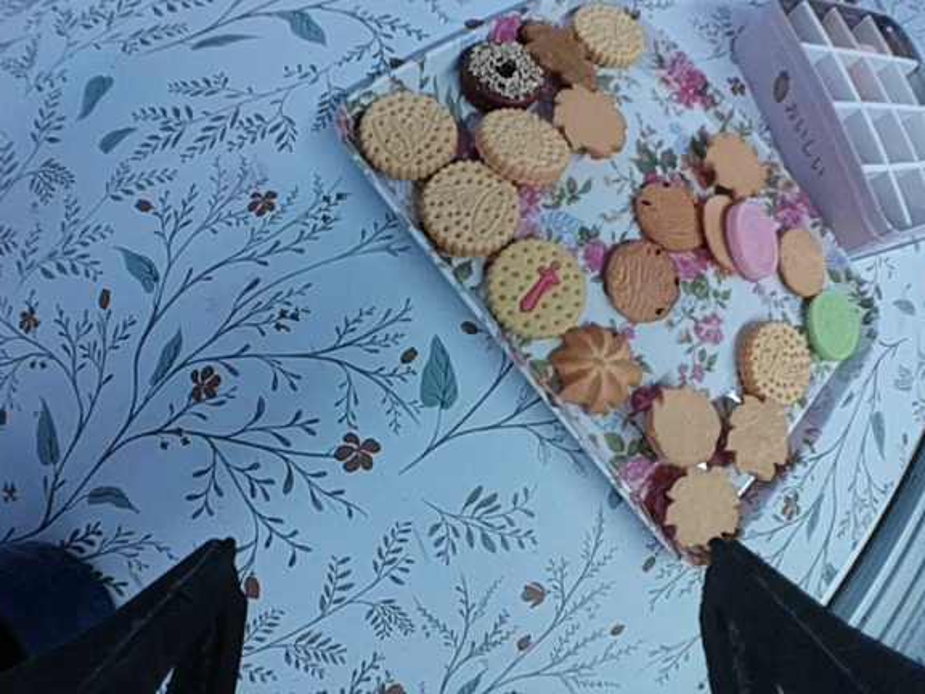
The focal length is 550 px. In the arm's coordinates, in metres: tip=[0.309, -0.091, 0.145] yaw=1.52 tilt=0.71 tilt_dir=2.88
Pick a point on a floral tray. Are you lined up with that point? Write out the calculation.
Floral tray: pixel (676, 85)
Going straight down, the gripper lands at: (414, 498)
Offset right in the picture ≈ 0.154 m
Offset up in the picture ≈ 0.233 m
Picture right, in the arm's axes = (cos(yaw), sin(yaw)) = (cos(1.52), sin(1.52)) = (0.051, 0.999)
Picture up, in the arm's axes = (-sin(yaw), cos(yaw)) = (-0.999, 0.051)
Move = offset right × picture right + offset up × picture up = 0.154 × (0.051, 0.999) + 0.233 × (-0.999, 0.051) = (-0.225, 0.166) m
Target = tip + move = (0.309, -0.091) + (-0.225, 0.166) = (0.084, 0.075) m
Length of the move = √((-0.225)² + 0.166²) = 0.280 m
Lined up (within 0.02 m)? 0.280 ≥ 0.02, so no
